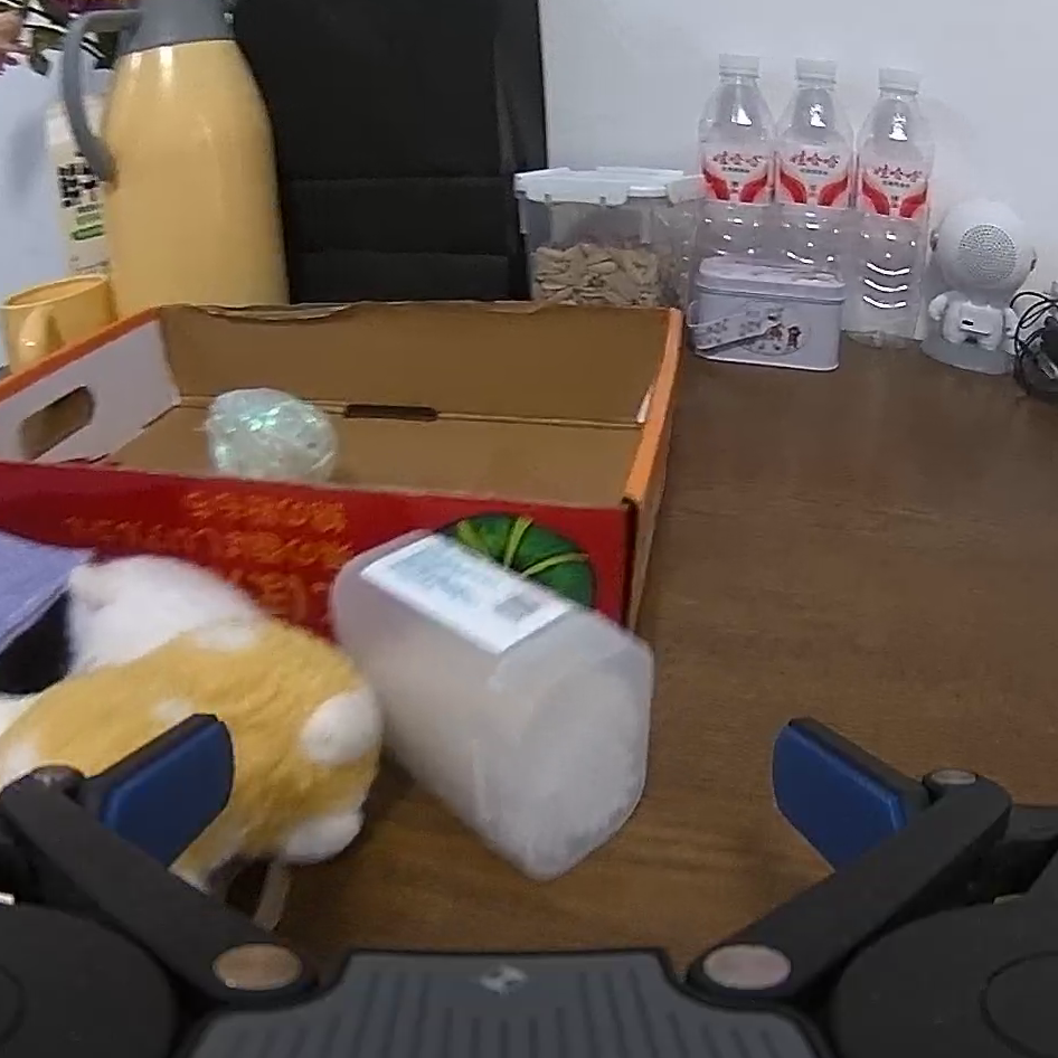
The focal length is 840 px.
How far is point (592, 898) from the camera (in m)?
0.201
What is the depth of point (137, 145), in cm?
50.7
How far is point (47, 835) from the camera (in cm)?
7.2
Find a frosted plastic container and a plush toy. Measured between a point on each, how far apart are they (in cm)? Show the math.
Frosted plastic container: at (513, 696), depth ≈ 18.0 cm
Plush toy: at (166, 640), depth ≈ 21.2 cm
Offset across the image ≈ 9.4 cm
Depth offset = 21.2 - 18.0 = 3.2 cm
Distance = √(offset across the image² + depth offset²) = √(9.4² + 3.2²) = 9.9 cm
